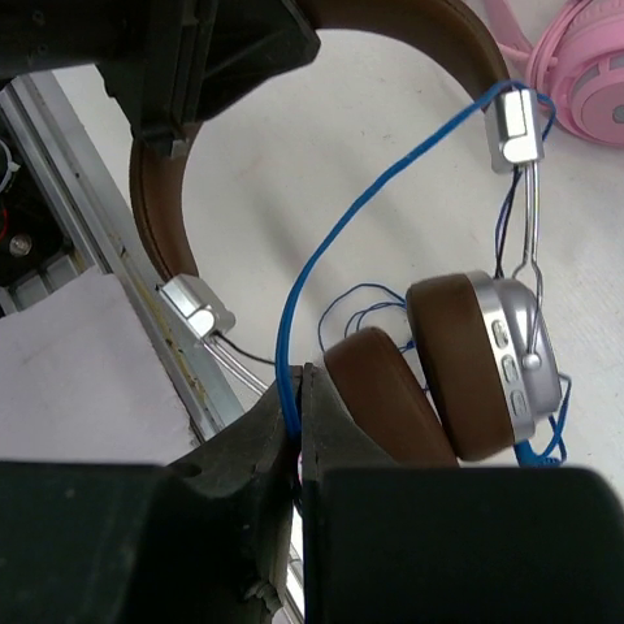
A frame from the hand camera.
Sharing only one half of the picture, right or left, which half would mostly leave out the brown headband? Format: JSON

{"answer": "left"}

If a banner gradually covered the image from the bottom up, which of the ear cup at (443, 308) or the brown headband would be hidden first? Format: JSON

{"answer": "the ear cup"}

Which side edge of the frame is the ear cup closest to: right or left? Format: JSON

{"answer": "right"}

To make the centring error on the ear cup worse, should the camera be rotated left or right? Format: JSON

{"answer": "left"}

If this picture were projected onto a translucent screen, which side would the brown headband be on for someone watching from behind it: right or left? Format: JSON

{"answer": "left"}

